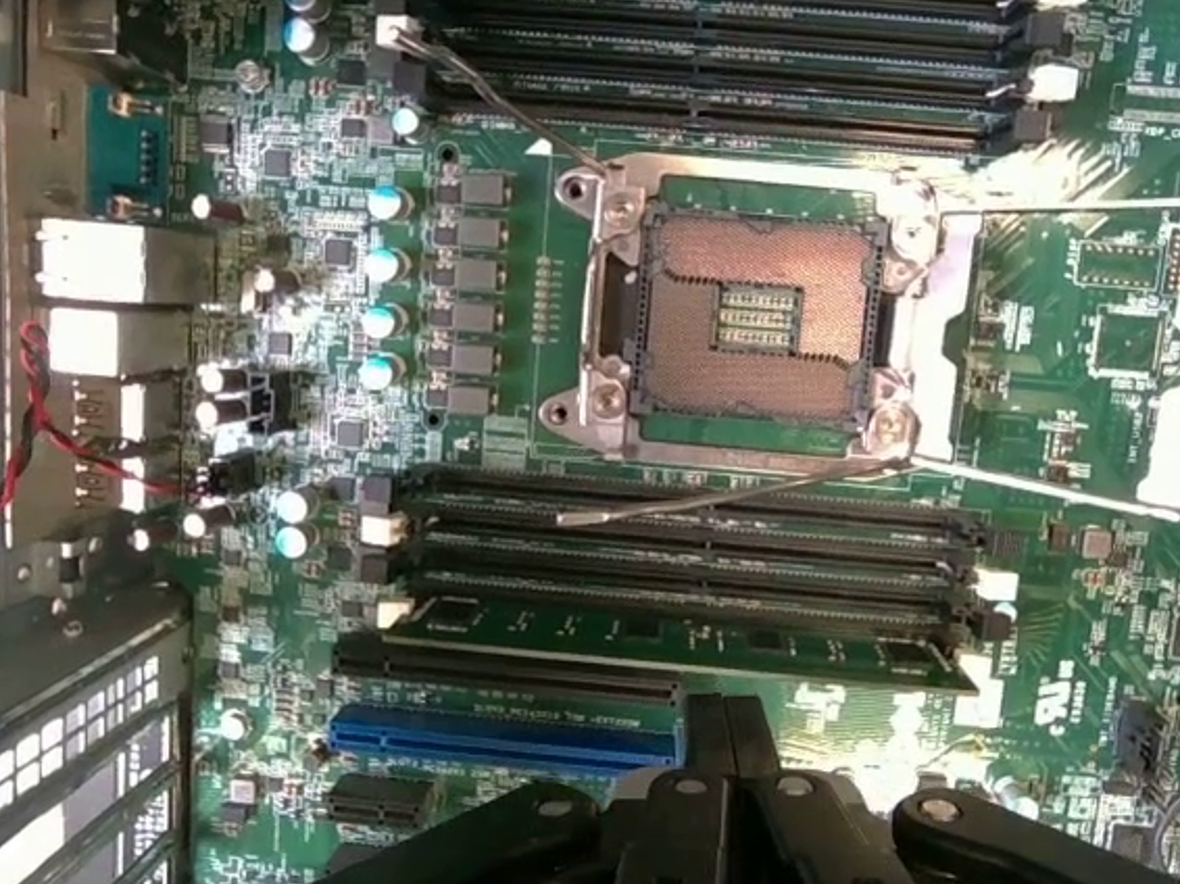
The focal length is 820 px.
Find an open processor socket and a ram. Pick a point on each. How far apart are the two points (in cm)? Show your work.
Open processor socket: at (751, 322), depth ≈ 20.5 cm
Ram: at (676, 628), depth ≈ 20.3 cm
Offset across the image ≈ 7.8 cm
Depth offset = 20.5 − 20.3 = 0.2 cm
Straight-line distance = √(offset across the image² + depth offset²) = √(7.8² + 0.2²) = 7.8 cm
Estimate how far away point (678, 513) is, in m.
0.211
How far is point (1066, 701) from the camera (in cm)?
21.4
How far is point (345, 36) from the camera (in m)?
0.202
